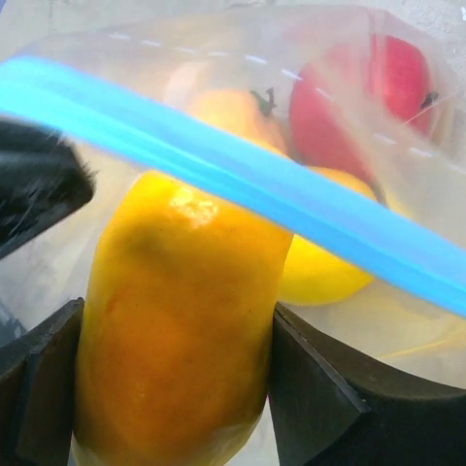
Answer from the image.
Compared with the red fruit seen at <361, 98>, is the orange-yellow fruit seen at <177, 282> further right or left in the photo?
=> left
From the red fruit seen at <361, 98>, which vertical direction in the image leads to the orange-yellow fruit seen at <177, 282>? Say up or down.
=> down
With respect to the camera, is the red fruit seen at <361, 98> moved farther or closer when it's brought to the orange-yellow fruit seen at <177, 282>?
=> closer
